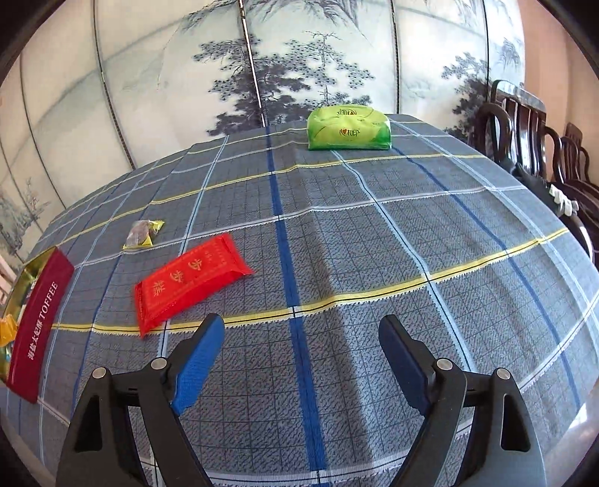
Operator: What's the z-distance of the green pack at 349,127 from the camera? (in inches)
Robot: 12.4 inches.
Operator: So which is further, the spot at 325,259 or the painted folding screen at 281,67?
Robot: The painted folding screen at 281,67.
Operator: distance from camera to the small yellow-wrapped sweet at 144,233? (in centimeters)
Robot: 22.4 centimeters.
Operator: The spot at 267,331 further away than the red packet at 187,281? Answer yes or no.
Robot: No.
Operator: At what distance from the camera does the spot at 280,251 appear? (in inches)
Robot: 7.8 inches.
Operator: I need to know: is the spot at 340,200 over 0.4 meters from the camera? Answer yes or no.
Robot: No.
